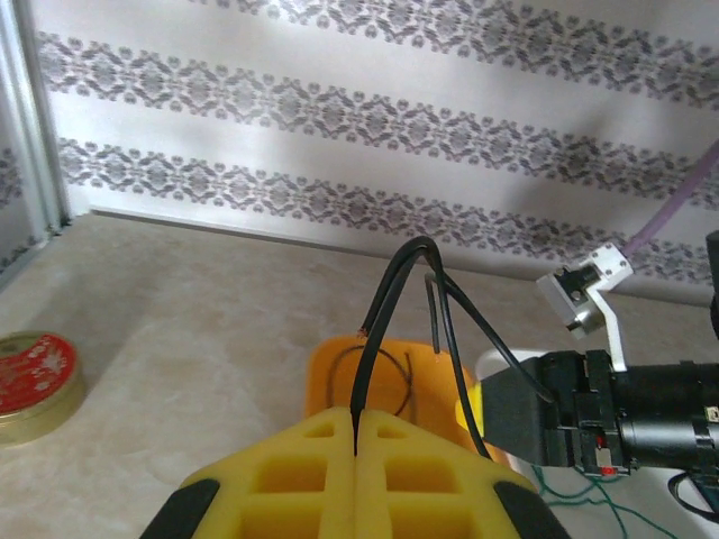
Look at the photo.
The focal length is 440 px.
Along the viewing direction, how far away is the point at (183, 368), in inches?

18.0

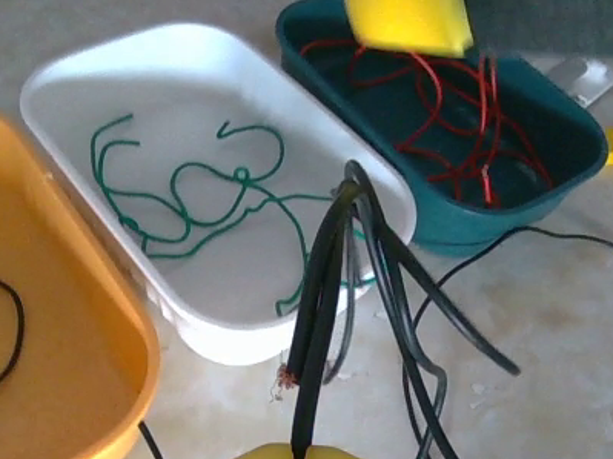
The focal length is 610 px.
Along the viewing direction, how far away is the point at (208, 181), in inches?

16.9

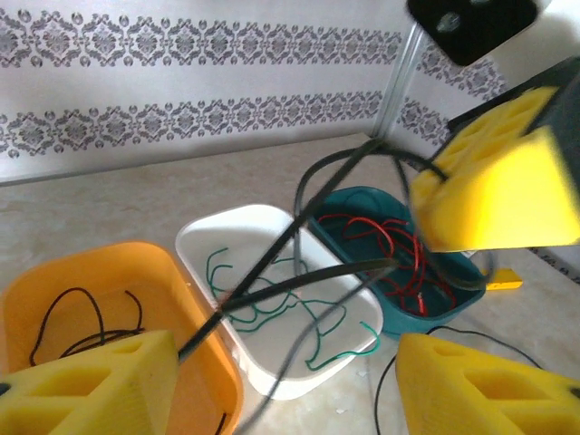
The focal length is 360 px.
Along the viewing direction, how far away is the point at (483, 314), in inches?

19.3

